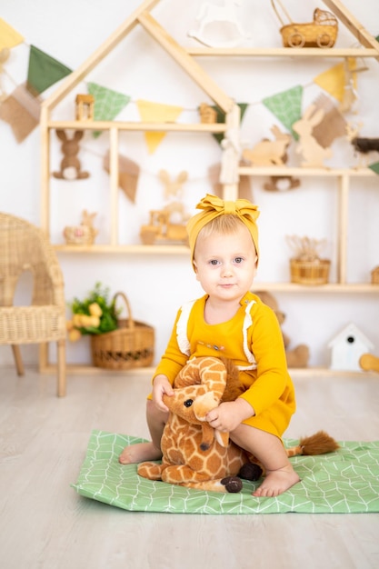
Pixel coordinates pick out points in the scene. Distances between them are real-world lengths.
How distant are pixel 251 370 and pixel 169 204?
5.65ft

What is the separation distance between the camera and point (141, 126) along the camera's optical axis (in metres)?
3.26

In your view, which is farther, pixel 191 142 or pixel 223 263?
pixel 191 142

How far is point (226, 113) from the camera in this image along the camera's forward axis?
128 inches

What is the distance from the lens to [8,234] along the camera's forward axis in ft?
10.3

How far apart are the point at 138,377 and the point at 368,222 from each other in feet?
4.45

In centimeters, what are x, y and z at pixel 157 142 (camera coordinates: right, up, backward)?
(-15, 69, -347)

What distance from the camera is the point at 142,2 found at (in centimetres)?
341

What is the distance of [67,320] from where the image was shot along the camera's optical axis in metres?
3.44

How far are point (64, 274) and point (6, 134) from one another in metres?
0.72

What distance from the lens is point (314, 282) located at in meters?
3.29

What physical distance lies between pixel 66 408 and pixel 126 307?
949mm

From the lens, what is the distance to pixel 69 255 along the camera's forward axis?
3.52 metres

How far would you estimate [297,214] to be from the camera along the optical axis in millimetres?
3535

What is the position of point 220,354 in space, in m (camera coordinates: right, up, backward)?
(0.08, -0.18, -1.82)

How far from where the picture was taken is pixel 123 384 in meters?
3.11

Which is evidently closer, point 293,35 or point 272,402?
point 272,402

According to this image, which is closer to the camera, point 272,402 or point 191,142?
point 272,402

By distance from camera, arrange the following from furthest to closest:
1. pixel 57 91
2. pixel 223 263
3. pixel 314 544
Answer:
1. pixel 57 91
2. pixel 223 263
3. pixel 314 544

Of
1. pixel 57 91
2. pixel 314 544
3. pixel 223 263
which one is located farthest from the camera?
pixel 57 91

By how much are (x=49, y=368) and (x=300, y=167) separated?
1.50m

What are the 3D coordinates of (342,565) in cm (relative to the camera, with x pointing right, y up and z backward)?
(29, -54, -137)

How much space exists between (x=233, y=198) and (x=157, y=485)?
1.74 meters
